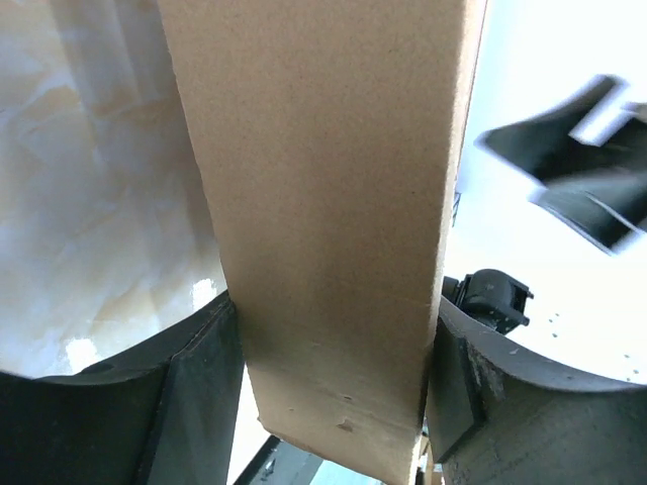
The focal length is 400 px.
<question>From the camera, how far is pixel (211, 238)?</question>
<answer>Approximately 0.178 meters.</answer>
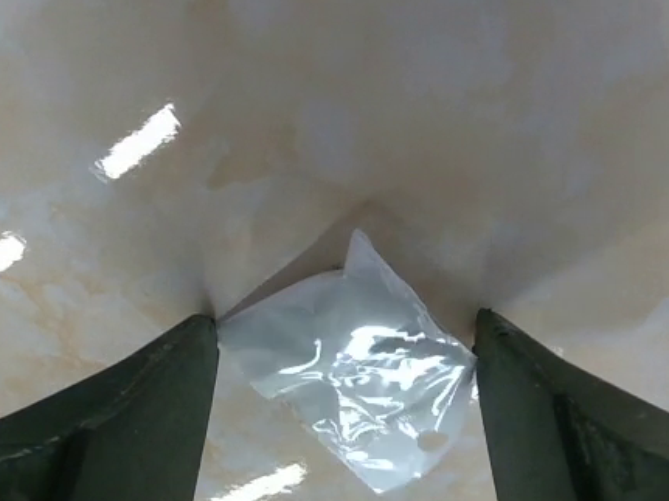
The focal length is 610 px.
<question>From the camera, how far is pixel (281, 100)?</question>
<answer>Approximately 0.118 meters.</answer>
